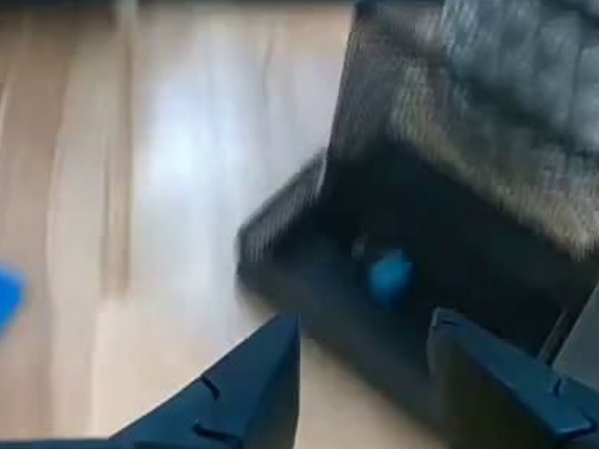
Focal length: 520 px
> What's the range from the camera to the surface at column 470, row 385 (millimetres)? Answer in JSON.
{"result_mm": 83}
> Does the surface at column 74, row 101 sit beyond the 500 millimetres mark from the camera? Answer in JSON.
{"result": false}
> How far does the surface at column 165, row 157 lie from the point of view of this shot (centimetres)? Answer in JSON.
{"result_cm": 23.1}
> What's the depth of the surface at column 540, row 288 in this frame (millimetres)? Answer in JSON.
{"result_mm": 168}
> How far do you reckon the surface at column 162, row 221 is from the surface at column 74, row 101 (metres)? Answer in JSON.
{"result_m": 0.076}
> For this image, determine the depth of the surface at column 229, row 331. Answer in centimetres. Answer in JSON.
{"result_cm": 19.4}
